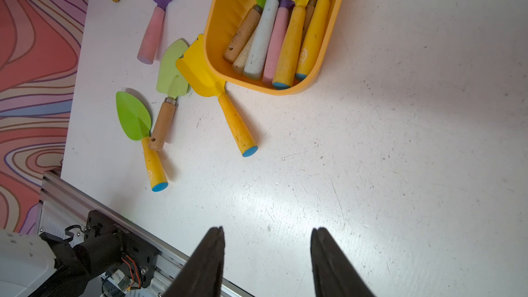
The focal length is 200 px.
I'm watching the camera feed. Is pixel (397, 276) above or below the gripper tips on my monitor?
Below.
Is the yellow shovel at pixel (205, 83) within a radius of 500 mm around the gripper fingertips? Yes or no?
Yes.
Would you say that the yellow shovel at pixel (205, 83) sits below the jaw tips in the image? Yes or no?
No.
